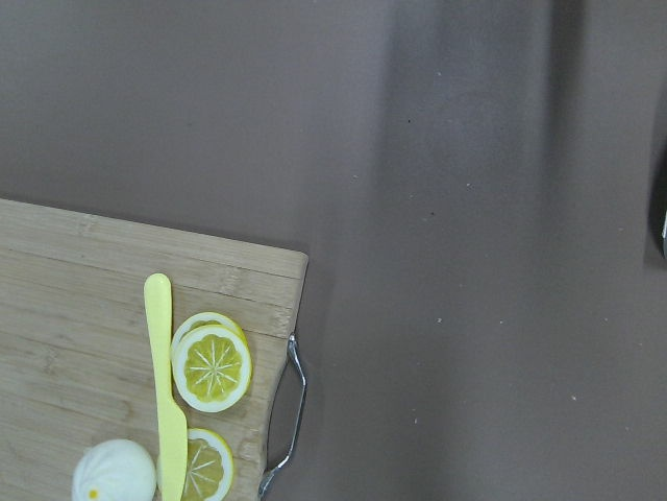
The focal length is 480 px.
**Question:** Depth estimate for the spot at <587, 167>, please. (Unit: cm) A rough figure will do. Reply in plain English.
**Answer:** The spot at <587, 167> sits 35 cm from the camera.

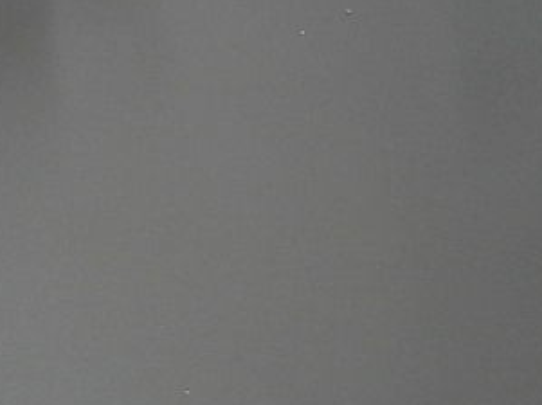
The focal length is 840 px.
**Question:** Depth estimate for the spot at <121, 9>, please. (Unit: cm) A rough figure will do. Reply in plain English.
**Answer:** The spot at <121, 9> sits 35 cm from the camera.

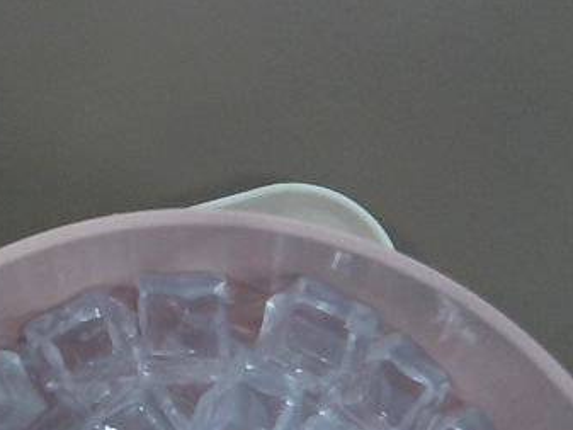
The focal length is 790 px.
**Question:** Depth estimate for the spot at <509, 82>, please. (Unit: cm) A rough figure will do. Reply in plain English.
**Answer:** The spot at <509, 82> sits 29 cm from the camera.

